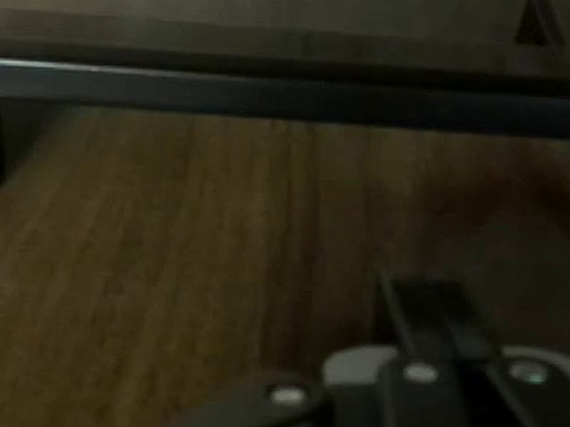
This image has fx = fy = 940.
Operator: What distance is the point at x=383, y=321 from the camera at?
Robot: Approximately 0.156 m
Operator: How much more distant from the viewpoint is the point at x=387, y=282 than the point at x=425, y=399?
Robot: Approximately 0.041 m
Operator: Estimate how far from the lens the point at x=492, y=4 is.
Robot: Approximately 0.671 m
Operator: What's the depth to the point at x=437, y=248?
Robot: Approximately 0.215 m
Operator: Which of the point at x=470, y=260 and the point at x=336, y=398 is at the front, depth-wise?
Robot: The point at x=336, y=398
